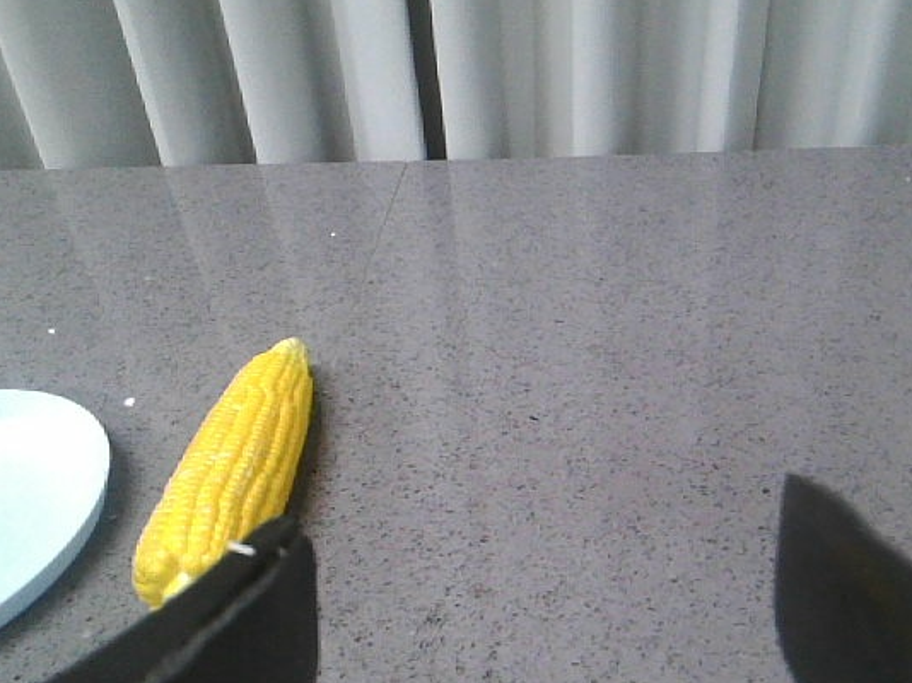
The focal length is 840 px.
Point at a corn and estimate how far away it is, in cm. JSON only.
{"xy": [229, 482], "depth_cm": 36.0}
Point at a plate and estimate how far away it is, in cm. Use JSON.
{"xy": [52, 451], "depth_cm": 43.9}
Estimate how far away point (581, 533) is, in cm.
38.8
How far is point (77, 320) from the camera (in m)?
0.555
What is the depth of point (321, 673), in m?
0.335
